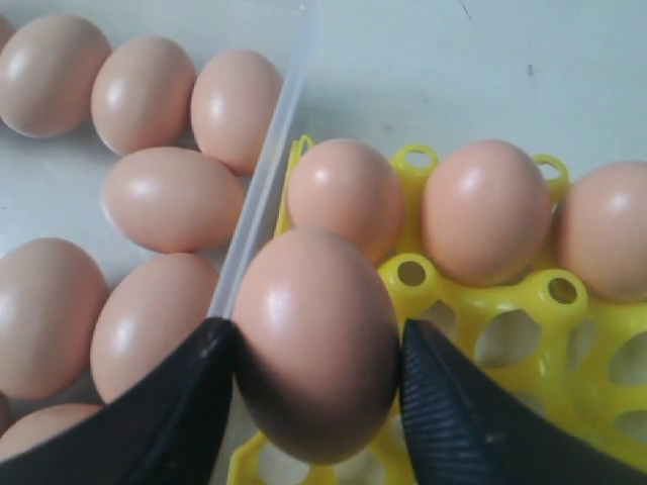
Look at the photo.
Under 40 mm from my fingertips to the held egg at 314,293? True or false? True.
